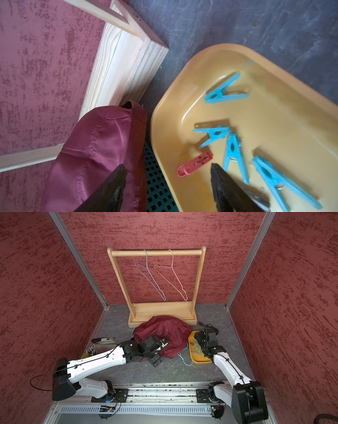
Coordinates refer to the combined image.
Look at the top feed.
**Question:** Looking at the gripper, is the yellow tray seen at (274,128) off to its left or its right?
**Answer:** right

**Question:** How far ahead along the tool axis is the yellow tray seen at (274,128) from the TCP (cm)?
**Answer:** roughly 4.7 centimeters

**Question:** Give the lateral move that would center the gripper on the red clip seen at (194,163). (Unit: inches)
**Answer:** 1.4 inches to the right

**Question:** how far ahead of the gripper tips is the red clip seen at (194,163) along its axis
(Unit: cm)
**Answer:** roughly 4.7 centimeters

